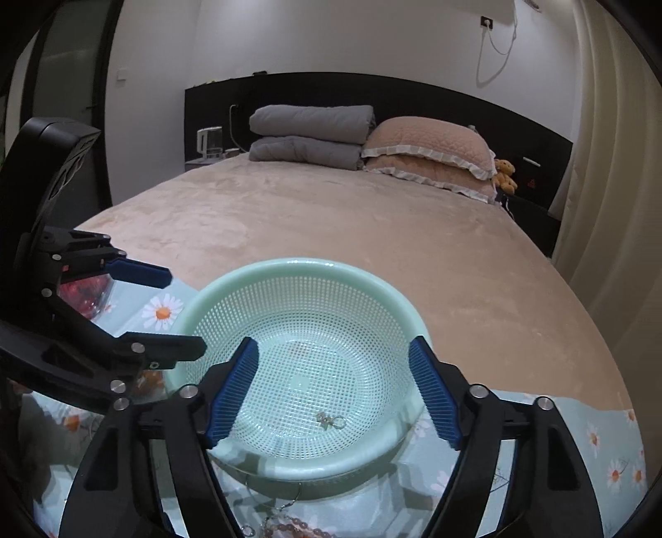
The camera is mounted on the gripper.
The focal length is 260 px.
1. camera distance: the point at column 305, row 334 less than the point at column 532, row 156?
yes
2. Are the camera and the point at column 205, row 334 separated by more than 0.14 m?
yes
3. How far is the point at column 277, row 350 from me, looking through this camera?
around 0.260 m
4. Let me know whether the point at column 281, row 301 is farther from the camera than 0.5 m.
no
